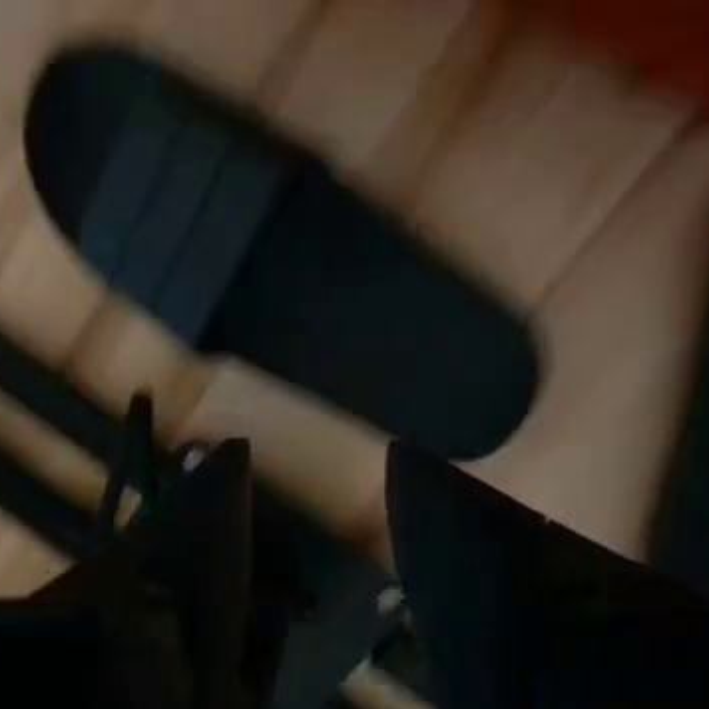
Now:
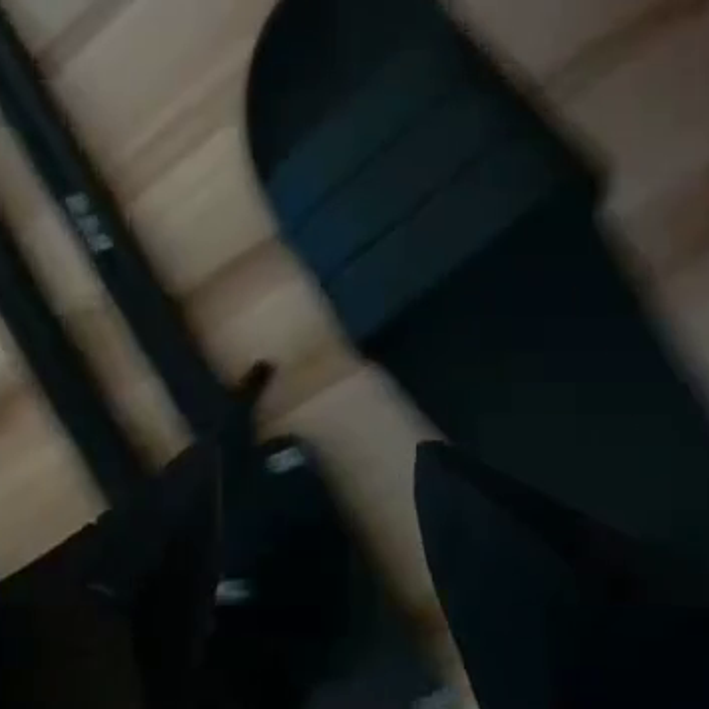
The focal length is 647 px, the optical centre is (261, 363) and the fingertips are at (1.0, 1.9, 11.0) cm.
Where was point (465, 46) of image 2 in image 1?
[181, 84]
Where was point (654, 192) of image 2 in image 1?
[376, 140]
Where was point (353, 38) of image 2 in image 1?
[93, 113]
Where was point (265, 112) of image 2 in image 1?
[55, 192]
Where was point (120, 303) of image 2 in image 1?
[13, 392]
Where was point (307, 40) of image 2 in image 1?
[59, 129]
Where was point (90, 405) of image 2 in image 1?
[26, 485]
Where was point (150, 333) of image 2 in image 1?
[48, 407]
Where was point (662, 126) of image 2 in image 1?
[356, 90]
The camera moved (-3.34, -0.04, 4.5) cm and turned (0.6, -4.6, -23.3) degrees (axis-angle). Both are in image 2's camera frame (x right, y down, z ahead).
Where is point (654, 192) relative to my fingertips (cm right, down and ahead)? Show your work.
Same point in image 1: (376, 140)
Lens distortion: small
Without the rotation = (376, 140) rotated by (-0.6, 4.6, 23.3) degrees = (508, 218)
Parallax in x = 508 - 654 = -146 px
Pixels from centre = 508 - 261 = 247 px
Depth = (focal length × move right - pixels from centre × move ahead) / parallax = (647 × (-3.34) - 247 × 4.5) / (-146) = (-2160.98 - 1111.5) / (-146) = -3272.48 / (-146) = 22.4 cm
Right of the camera ≈ 13.8 cm
Down from the camera ≈ -6.0 cm
Offset = (right, down, depth) - fingertips = (13.8, -6.0, 22.4) - (1.0, 1.9, 11.0) = (12.8, -7.9, 11.4) cm
Between the fingers? no
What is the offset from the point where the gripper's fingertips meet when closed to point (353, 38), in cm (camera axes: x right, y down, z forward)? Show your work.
Same point in image 1: (93, 113)
Lens distortion: small
Without the rotation = (93, 113) rotated by (-0.6, 4.6, 23.3) degrees = (255, 88)
Parallax in x = 255 - 353 = -98 px
Pixels from centre = 255 - 261 = -6 px
Depth = (focal length × move right - pixels from centre × move ahead) / parallax = (647 × (-3.34) - (-6) × 4.5) / (-98) = (-2160.98 - (-27)) / (-98) = -2133.98 / (-98) = 21.8 cm
Right of the camera = (x - centre x) × depth / focal length = (353 - 261) × 21.8 / 647 = 3.1 cm
Down from the camera = (y - centre y) × depth / focal length = (38 - 363) × 21.8 / 647 = -11.0 cm
Offset = (right, down, depth) - fingertips = (3.1, -11.0, 21.8) - (1.0, 1.9, 11.0) = (2.1, -12.9, 10.8) cm
Between the fingers? no
